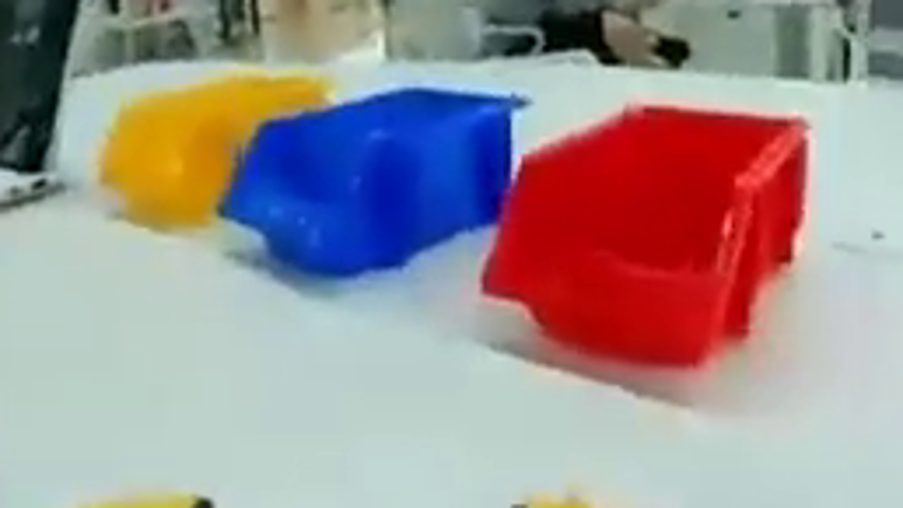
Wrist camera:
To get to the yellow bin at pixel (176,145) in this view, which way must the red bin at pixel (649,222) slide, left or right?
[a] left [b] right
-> [a] left
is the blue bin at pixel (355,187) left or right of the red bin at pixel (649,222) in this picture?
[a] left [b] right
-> [a] left
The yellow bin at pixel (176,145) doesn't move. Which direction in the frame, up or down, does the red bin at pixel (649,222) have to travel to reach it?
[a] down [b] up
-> [b] up
